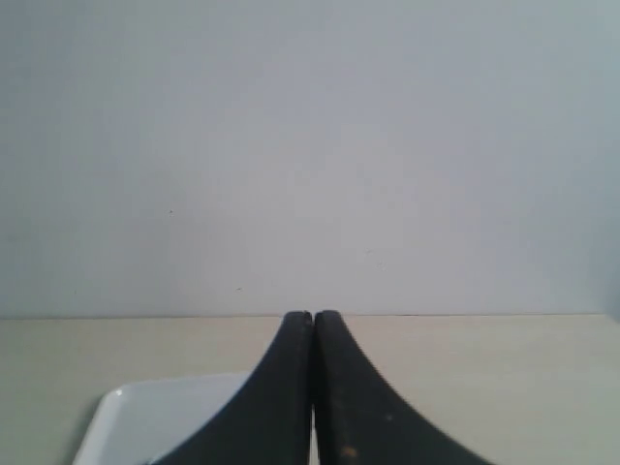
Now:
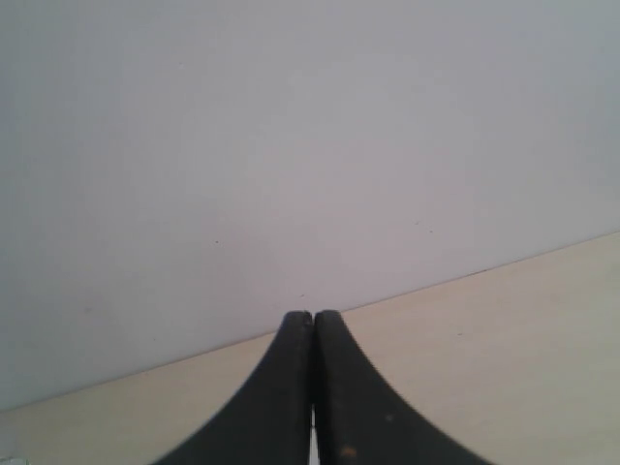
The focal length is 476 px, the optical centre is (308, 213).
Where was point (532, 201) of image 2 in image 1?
[476, 262]
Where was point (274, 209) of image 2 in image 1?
[238, 197]
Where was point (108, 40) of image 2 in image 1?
out of view
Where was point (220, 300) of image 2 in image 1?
[155, 270]
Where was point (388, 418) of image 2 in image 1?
on the gripper
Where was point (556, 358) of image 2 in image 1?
[462, 413]
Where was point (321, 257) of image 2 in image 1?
[268, 256]
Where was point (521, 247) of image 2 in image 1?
[454, 302]
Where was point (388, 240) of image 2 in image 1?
[337, 260]
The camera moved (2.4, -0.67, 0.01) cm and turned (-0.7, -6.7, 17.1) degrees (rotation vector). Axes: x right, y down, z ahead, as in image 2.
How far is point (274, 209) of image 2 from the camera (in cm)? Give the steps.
Same point in image 1: (238, 197)
Lens distortion: small
With the camera's turn undone = (238, 197) rotated by (0.7, 6.7, -17.1) degrees = (291, 204)
Shift in x = 291 - 274 = 17 px
Pixels from centre = 291 - 308 = -17 px
Depth = (focal length · move right - pixels from centre · move ahead) / shift = (476 · 2.4 - (-17) · 0.01) / 17 = (1142.4 - (-0.17)) / 17 = 1142.57 / 17 = 67.2 cm
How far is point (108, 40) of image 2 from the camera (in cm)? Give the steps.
Same point in image 1: out of view, so can't triangulate
Depth ≈ 58.3 cm
